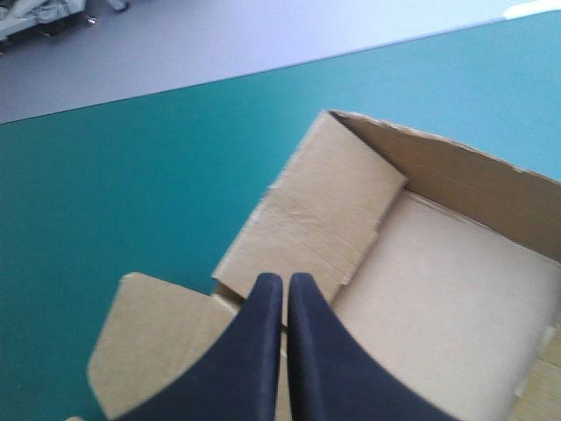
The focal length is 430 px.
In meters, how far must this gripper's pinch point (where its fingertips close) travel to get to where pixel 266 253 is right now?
0.226

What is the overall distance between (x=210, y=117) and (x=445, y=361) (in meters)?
0.395

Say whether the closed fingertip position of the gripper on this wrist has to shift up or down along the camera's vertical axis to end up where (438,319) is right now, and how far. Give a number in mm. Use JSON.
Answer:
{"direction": "down", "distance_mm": 81}

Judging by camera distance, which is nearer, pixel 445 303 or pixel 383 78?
pixel 445 303

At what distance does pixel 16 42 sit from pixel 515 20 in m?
2.091

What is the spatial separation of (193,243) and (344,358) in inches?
17.43

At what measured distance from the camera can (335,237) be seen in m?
0.370

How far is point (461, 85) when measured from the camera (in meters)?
0.469

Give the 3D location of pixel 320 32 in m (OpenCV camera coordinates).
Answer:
(0.124, -0.480, 1.319)

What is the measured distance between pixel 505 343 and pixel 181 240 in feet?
1.132

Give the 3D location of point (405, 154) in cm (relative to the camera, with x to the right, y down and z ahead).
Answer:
(10.6, -3.0, 36.6)

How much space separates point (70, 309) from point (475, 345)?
446 millimetres

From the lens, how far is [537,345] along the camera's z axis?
349 millimetres

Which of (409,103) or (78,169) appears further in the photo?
(78,169)

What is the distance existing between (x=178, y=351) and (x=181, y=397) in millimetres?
299

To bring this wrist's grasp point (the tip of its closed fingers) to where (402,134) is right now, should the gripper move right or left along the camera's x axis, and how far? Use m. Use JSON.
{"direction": "right", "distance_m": 0.094}

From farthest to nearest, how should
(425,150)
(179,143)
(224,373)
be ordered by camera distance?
(179,143) > (425,150) > (224,373)

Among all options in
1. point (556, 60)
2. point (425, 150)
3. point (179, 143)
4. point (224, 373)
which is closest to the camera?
point (224, 373)

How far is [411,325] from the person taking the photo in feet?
1.271

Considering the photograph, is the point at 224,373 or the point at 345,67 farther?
the point at 345,67

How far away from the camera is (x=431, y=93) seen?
0.477 metres

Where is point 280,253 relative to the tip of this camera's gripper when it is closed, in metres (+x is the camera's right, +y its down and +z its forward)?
(0.000, 0.019, 0.229)

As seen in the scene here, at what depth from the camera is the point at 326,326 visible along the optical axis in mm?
89

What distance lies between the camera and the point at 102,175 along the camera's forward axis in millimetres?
603

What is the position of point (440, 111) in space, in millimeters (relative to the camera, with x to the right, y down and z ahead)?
(172, -83, 464)

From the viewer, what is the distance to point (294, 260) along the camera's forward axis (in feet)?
1.166

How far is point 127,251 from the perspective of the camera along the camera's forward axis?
0.534m
